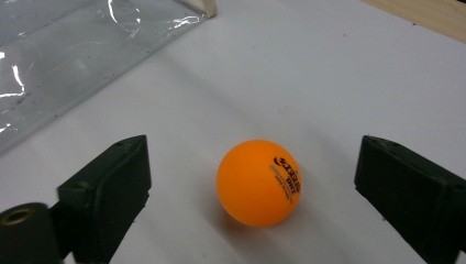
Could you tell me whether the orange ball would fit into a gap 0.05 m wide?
yep
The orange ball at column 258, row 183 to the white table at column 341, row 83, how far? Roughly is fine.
0.11 m
